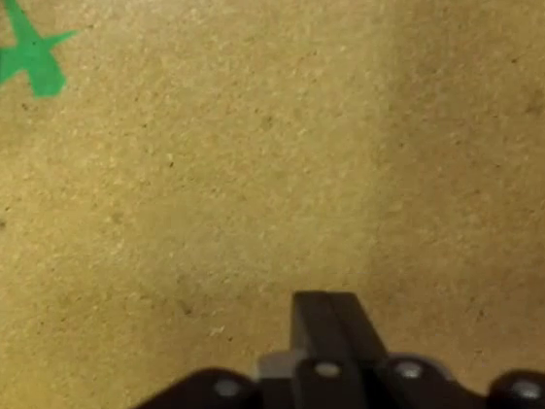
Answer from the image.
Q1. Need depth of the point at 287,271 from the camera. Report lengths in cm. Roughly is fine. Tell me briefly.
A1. I'd say 44 cm.

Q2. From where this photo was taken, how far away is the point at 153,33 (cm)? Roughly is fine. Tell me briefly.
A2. The camera is 40 cm from the point at 153,33.

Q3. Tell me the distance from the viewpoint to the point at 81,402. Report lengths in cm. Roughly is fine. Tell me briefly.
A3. The depth is 46 cm.

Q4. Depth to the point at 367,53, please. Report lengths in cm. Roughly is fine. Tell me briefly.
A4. 41 cm from the camera.

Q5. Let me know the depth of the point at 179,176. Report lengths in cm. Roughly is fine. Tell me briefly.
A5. Approximately 42 cm.

